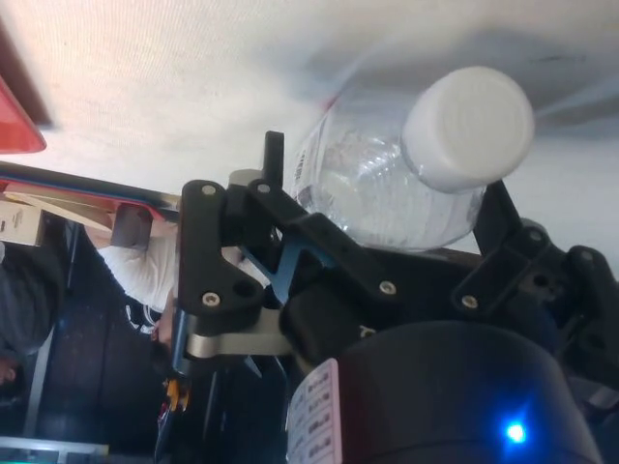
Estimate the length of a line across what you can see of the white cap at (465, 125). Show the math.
Physical span ≈ 3.4 cm
Endpoints: (436, 82), (500, 178)
Apparent span = √((500 - 436)² + (178 - 82)²) = 115 px
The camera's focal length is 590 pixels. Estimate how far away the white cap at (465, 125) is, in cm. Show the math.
Distance = focal length × physical span / apparent span = 590 × 3.4 / 115 = 17.4 cm
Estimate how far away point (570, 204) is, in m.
0.38
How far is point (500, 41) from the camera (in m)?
0.17
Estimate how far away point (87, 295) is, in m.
4.53
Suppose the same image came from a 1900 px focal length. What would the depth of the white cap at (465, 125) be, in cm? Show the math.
Distance = focal length × physical span / apparent span = 1900 × 3.4 / 115 = 56.2 cm
